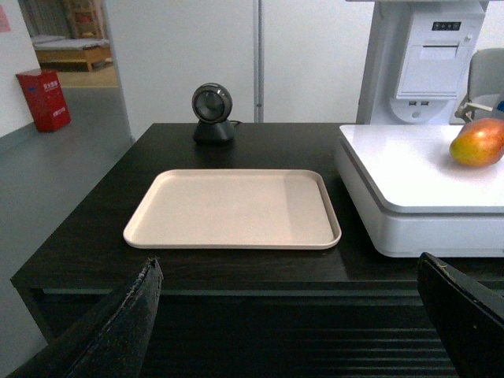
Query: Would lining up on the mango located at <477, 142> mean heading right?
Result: Yes
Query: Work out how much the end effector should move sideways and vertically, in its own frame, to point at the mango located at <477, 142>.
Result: Right 10.8 in, down 3.1 in
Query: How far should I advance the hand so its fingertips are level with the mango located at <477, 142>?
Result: 12.2 in
